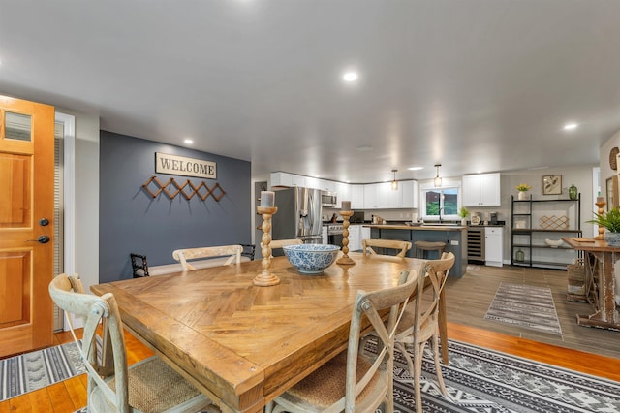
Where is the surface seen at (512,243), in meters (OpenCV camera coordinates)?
(4.58, 0.84, 6.37)

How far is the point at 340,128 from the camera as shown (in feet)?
10.7

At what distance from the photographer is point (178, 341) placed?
30.9 inches

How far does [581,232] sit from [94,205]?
8.35 metres

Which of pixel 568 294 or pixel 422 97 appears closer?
pixel 422 97

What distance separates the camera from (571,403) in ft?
5.40

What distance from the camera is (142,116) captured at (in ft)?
9.57

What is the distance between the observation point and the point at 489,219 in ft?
22.3

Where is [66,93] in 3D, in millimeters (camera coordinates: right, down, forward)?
(-2065, -957, 2391)

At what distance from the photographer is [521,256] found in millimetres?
6309

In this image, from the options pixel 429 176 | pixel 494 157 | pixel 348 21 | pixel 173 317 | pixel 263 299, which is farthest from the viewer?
pixel 429 176

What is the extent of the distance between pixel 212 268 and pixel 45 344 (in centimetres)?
179

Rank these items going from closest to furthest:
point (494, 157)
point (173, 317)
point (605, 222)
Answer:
point (173, 317)
point (605, 222)
point (494, 157)

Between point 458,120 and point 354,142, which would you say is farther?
point 354,142

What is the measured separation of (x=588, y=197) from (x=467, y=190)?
2.19 meters

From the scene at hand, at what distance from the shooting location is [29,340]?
7.45 ft

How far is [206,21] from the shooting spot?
4.95 ft

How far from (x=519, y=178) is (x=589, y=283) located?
3752 millimetres

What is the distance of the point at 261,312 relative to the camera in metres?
1.03

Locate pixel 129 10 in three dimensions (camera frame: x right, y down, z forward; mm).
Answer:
(-912, -990, 1424)

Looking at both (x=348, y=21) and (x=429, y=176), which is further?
(x=429, y=176)

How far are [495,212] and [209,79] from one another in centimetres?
703

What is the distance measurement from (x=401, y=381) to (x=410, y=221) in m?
6.55
